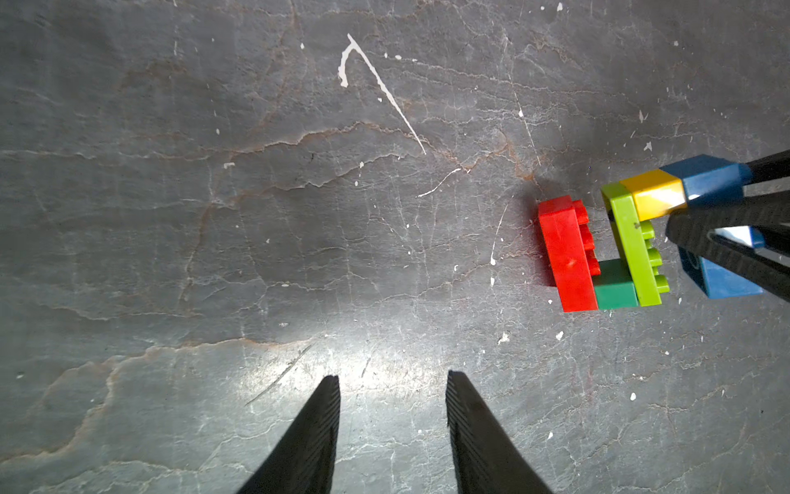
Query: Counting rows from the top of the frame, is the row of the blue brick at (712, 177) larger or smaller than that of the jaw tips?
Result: Smaller.
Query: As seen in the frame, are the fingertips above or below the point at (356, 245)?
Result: Below.
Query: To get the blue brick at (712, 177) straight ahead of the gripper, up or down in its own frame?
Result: Up.
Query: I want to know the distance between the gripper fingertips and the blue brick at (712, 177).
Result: 178 mm.
